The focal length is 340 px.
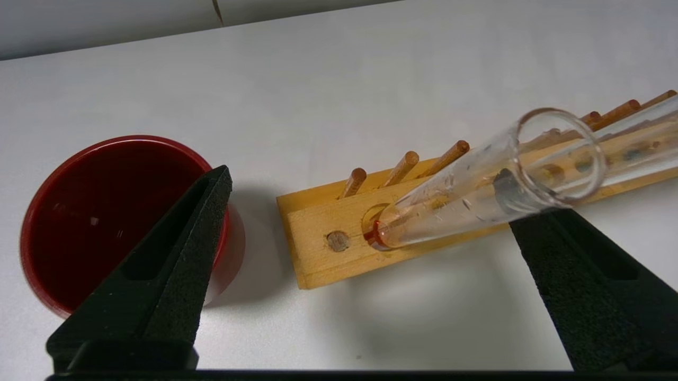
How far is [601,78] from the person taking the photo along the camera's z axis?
0.301 m

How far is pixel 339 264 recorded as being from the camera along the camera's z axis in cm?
14.7

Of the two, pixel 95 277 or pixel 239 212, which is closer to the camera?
pixel 95 277

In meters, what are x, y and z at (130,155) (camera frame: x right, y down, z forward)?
(-0.097, -0.015, 0.160)

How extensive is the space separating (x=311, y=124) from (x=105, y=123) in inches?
5.92

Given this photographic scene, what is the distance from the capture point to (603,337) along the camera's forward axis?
2.86 inches

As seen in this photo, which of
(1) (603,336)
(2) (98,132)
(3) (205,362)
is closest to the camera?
(1) (603,336)

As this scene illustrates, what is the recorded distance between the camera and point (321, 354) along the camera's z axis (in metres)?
0.216

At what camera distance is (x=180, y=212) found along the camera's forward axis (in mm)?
95

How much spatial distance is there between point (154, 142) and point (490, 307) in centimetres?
23.0

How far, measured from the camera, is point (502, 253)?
0.247m

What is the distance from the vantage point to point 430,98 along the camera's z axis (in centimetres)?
27.8

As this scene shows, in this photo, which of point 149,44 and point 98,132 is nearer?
point 98,132

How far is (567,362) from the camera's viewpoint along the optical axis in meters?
0.230

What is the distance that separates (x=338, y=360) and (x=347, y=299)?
37mm

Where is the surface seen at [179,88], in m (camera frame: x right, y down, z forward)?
(-0.120, -0.076, 0.261)

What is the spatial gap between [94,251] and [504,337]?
254mm

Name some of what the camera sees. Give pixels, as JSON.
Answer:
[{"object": "clear tube", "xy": [476, 184]}]
